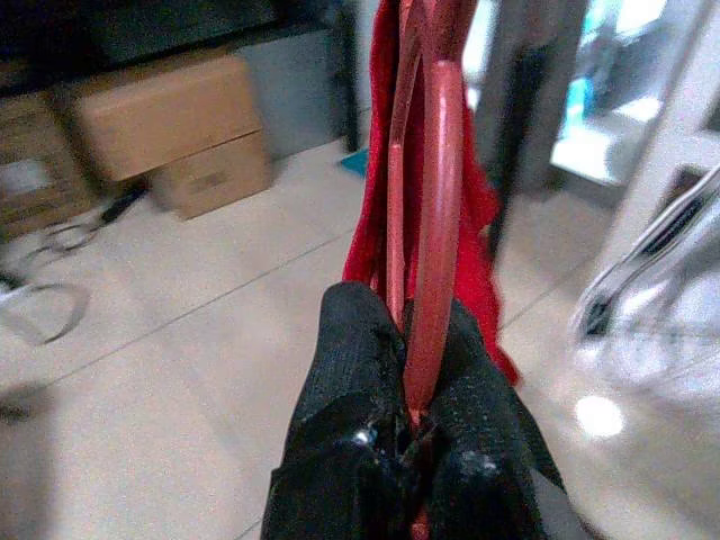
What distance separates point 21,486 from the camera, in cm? 84.7 cm
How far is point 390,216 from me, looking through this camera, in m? 0.123 m
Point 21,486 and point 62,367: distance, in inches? 10.3 in
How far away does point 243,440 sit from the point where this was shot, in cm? 88.6 cm
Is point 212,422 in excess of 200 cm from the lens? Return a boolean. false
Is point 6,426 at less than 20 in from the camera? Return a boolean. false
